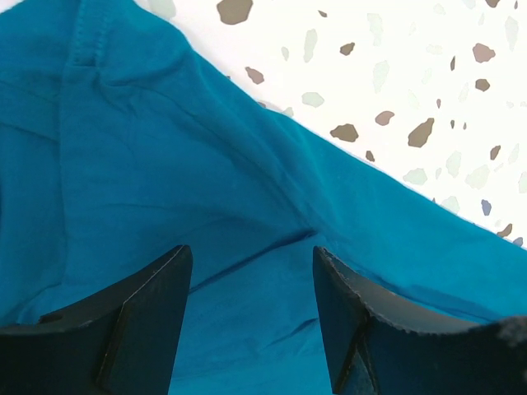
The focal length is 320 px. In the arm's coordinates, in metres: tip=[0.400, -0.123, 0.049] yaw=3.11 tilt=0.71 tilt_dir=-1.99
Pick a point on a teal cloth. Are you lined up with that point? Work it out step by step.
Teal cloth: at (136, 155)
Spot straight below the gripper: (234, 232)
Error right in the picture ≈ -0.049 m
Error up in the picture ≈ 0.042 m
Picture right, in the arm's axes = (cos(yaw), sin(yaw)) = (cos(3.11), sin(3.11)) = (-1.000, 0.032)
Picture up, in the arm's axes = (-sin(yaw), cos(yaw)) = (-0.032, -1.000)
Move = error right · picture right + error up · picture up = -0.049 · (-1.000, 0.032) + 0.042 · (-0.032, -1.000) = (0.048, -0.044) m
Target = tip + move = (0.400, -0.123) + (0.048, -0.044) = (0.448, -0.167) m
Length of the move = √(0.048² + (-0.044)²) = 0.065 m
Lined up (within 0.02 m)? 0.065 ≥ 0.02, so no
